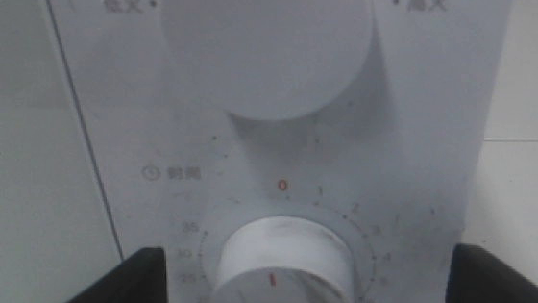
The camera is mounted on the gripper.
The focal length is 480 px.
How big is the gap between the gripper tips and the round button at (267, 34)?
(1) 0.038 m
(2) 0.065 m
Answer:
(2) 0.065 m
